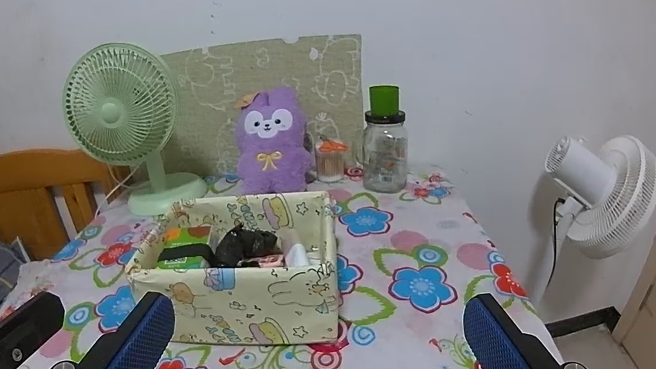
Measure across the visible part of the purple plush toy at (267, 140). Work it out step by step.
Physical size ≈ 12.9 cm
Edges: (236, 142), (304, 138)
Apparent size = √((304 − 236)² + (142 − 138)²) = 68 px
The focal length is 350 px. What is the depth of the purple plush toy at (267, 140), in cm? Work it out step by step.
Depth = focal length × physical size ÷ apparent size = 350 × 12.9 ÷ 68 = 66.4 cm
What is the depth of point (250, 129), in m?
0.643
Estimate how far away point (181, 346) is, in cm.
32.6
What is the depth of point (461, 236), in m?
0.484
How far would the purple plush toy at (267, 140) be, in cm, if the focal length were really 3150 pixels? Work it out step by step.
Depth = focal length × physical size ÷ apparent size = 3150 × 12.9 ÷ 68 = 597.6 cm
